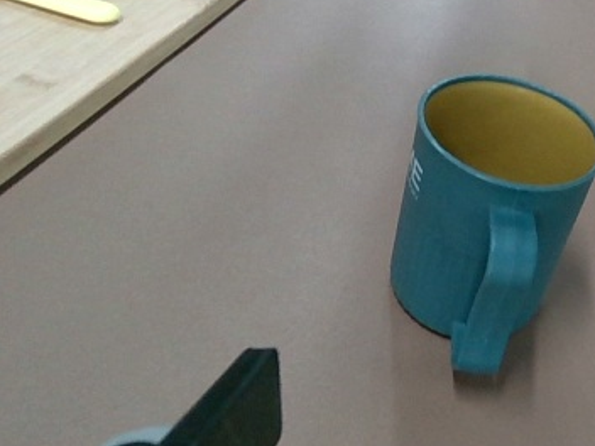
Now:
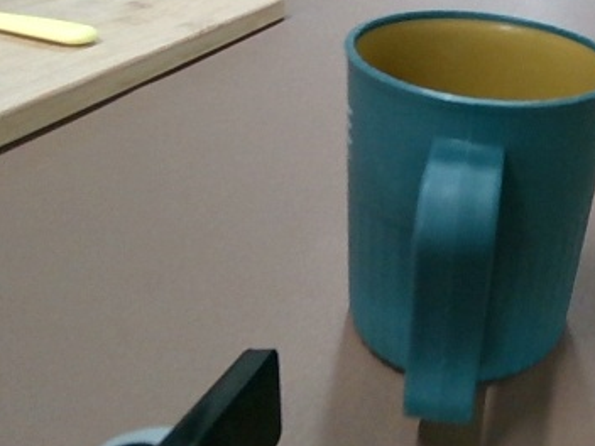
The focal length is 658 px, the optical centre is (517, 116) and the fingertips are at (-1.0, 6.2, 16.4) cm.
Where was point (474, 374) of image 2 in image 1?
[504, 346]
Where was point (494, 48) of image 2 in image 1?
[519, 116]
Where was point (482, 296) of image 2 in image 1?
[518, 305]
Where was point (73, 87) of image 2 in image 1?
[120, 72]
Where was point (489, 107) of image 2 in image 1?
[530, 190]
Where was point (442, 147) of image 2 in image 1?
[497, 213]
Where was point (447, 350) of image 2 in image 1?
[489, 334]
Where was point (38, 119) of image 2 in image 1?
[96, 105]
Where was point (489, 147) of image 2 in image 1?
[525, 212]
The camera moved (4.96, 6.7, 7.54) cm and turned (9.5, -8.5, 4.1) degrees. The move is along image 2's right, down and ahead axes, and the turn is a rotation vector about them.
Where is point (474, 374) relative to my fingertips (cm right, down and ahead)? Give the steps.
Match in image 1: (504, 346)
Lens distortion: small
With the camera's turn undone = (504, 346) rotated by (-9.5, 8.5, -4.1) degrees = (627, 477)
Shift in x = 627 - 474 = 153 px
Pixels from centre = 627 - 517 = 110 px
Depth = (focal length * move right - pixels from centre * move ahead) / shift = (658 * 4.96 - 110 * 7.54) / 153 = (3263.68 - 829.4) / 153 = 2434.28 / 153 = 15.9 cm
Right of the camera = (x - centre x) * depth / focal length = (474 - 517) * 15.9 / 658 = -1.0 cm
Down from the camera = (y - centre y) * depth / focal length = (374 - 116) * 15.9 / 658 = 6.2 cm
From the fingertips = (right, down, depth) - fingertips = (-1.0, 6.2, 15.9) - (-1.0, 6.2, 16.4) = (0.0, 0.0, -0.5) cm
Is that point where the fingertips would close? yes
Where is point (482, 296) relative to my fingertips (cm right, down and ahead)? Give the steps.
Match in image 1: (518, 305)
Lens distortion: small
With the camera's turn undone = (518, 305) rotated by (-9.5, 8.5, -4.1) degrees = (639, 430)
Shift in x = 639 - 482 = 157 px
Pixels from centre = 639 - 517 = 122 px
Depth = (focal length * move right - pixels from centre * move ahead) / shift = (658 * 4.96 - 122 * 7.54) / 157 = (3263.68 - 919.88) / 157 = 2343.8 / 157 = 14.9 cm
Right of the camera = (x - centre x) * depth / focal length = (482 - 517) * 14.9 / 658 = -0.8 cm
Down from the camera = (y - centre y) * depth / focal length = (296 - 116) * 14.9 / 658 = 4.1 cm
From the fingertips = (right, down, depth) - fingertips = (-0.8, 4.1, 14.9) - (-1.0, 6.2, 16.4) = (0.2, -2.1, -1.5) cm
Is that point where the fingertips would close? no
